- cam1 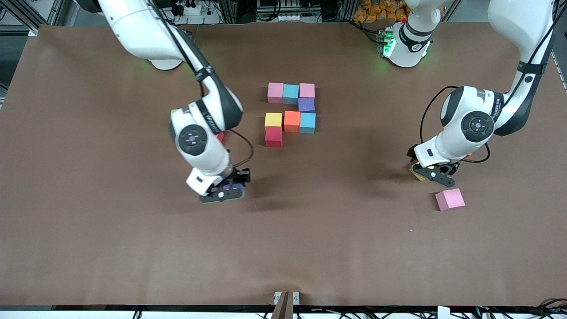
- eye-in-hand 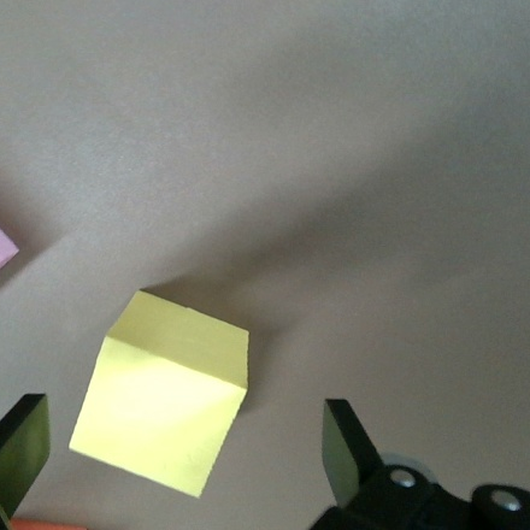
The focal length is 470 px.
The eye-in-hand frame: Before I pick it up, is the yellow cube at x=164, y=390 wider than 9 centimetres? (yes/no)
no
